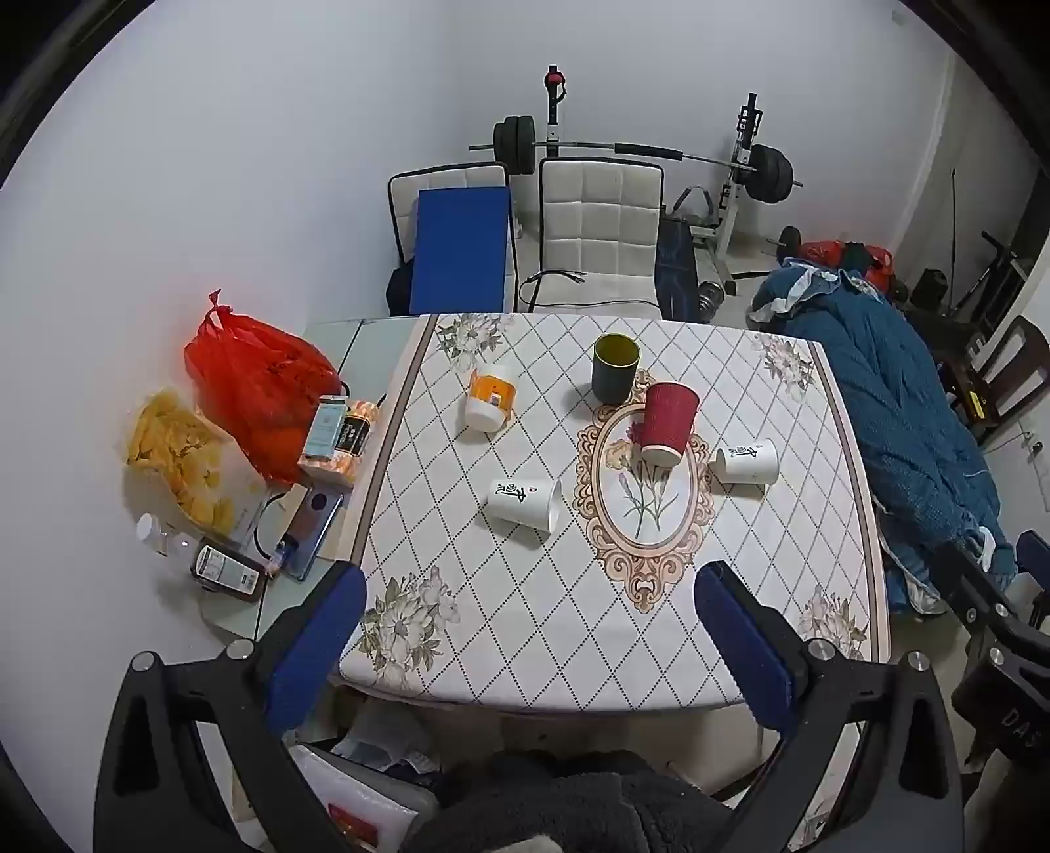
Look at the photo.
A crop window starts centred on the image; to bring it closer to the red plastic bag near 260,380, should it slide left or right? Answer: Left
In photo terms, if a rope tied to the red plastic bag near 260,380 is pulled leftwards, does the red plastic bag near 260,380 move toward the centre or away from the centre? Answer: Away from the centre
